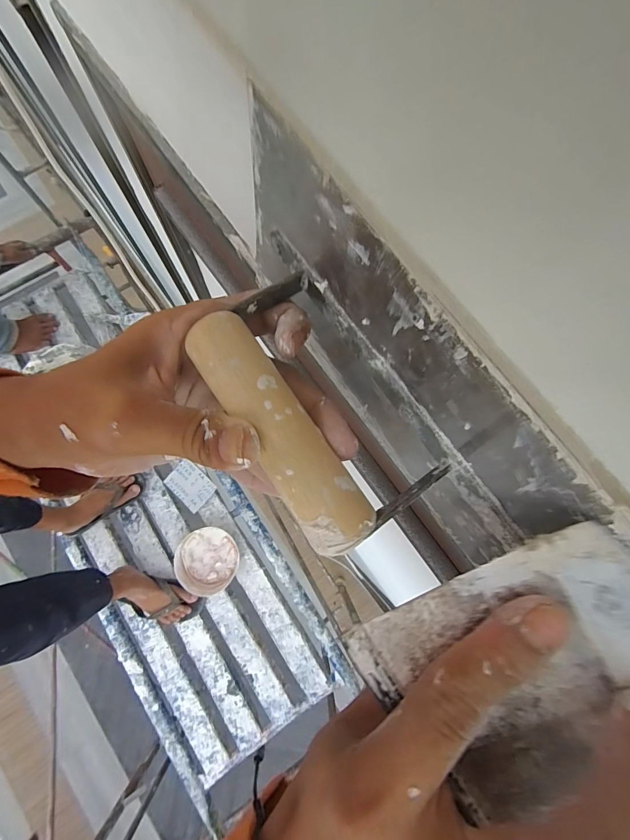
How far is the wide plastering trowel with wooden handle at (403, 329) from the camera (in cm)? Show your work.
Edges: (252, 89), (607, 521)
True size ≈ 23.5 cm
Size in pixels = √((607 - 252)² + (521 - 89)²) = 559 px
Focal length ≈ 360 px
Depth = focal length · true size / size in pixels = 360 · 23.5 / 559 = 15.1 cm
